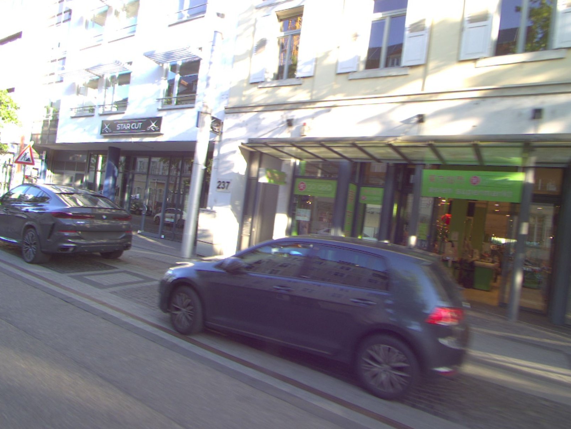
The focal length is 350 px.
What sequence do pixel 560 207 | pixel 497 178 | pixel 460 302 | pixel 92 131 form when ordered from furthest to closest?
pixel 92 131 → pixel 560 207 → pixel 497 178 → pixel 460 302

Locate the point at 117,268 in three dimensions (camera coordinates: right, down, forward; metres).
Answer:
(-3.85, 1.20, 8.22)

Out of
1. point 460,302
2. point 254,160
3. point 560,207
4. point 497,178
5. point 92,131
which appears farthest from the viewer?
point 92,131

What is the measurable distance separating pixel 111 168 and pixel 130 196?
4.69 ft

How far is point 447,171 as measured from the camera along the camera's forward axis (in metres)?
7.87

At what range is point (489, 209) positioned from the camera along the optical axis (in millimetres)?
16709

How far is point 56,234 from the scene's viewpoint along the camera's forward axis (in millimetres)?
7386

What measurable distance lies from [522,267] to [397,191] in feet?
11.6

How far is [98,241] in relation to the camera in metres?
7.90

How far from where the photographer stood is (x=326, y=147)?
7.56m

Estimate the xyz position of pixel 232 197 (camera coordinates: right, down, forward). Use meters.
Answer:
(-1.63, -0.52, 11.09)

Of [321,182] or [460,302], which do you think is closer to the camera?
[460,302]

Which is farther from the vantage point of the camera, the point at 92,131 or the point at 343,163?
the point at 92,131

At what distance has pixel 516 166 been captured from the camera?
7052 millimetres

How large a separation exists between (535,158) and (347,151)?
4.05 m

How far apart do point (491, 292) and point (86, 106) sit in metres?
18.2

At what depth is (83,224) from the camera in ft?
25.1

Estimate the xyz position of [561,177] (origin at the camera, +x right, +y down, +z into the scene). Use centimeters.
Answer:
(712, -91, 886)

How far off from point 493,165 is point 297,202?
4.90 m

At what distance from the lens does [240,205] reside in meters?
11.4

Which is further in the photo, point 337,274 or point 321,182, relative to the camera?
point 321,182

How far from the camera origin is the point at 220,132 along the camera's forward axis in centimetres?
1143

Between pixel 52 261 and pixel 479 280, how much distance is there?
12.3 m
